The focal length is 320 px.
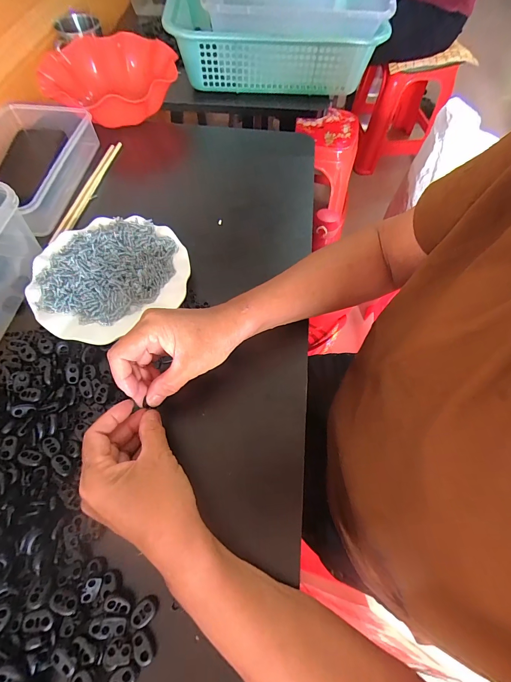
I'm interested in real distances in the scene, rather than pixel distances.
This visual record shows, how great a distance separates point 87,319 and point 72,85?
52.0 cm

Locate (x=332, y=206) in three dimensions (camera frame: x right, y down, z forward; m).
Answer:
(0.315, -0.546, 1.306)

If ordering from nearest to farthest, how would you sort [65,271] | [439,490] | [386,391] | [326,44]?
[439,490] → [386,391] → [65,271] → [326,44]

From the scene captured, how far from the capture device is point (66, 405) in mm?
325

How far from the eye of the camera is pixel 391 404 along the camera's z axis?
28.5 centimetres

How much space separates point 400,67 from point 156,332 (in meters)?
1.671

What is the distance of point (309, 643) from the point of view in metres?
0.210

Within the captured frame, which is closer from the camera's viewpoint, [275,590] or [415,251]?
[275,590]

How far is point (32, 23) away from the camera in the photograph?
619 millimetres

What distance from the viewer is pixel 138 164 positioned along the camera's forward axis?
0.551 metres

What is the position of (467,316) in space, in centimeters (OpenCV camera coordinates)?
(15.0, -1.7, 22.8)

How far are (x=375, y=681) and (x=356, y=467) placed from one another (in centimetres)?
14.9

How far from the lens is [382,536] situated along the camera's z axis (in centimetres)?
26.4

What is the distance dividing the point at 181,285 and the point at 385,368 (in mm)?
243

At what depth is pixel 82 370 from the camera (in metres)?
0.342

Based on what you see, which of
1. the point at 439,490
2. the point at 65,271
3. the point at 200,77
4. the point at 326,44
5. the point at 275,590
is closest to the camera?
the point at 439,490

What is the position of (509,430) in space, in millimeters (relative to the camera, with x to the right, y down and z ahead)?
(142, 50, 179)

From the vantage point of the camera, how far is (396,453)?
26.0 cm

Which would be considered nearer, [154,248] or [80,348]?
[80,348]

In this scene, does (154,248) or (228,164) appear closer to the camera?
(154,248)

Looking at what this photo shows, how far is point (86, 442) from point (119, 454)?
0.043 metres

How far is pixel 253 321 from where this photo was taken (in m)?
0.309

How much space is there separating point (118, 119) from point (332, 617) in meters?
0.723
